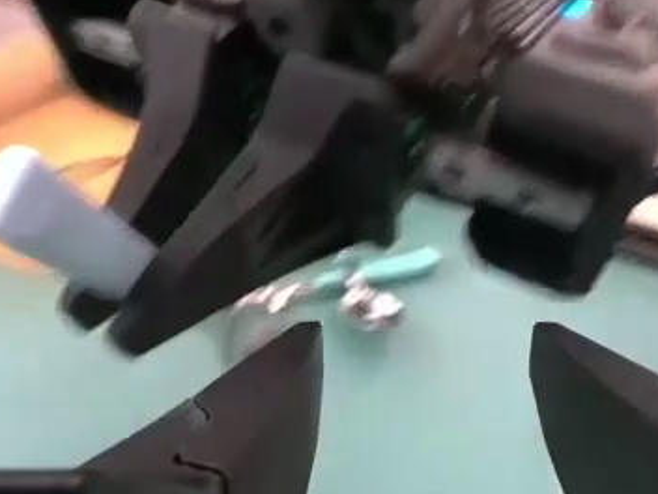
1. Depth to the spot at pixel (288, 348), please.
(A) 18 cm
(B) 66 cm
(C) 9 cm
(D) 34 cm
C
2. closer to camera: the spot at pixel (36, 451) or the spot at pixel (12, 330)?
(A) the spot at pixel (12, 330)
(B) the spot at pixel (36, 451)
B
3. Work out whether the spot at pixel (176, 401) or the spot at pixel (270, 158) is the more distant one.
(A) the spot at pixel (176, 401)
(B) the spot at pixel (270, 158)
A
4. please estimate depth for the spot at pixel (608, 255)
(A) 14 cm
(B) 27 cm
A
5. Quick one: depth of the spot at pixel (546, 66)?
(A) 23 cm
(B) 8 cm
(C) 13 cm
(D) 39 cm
C
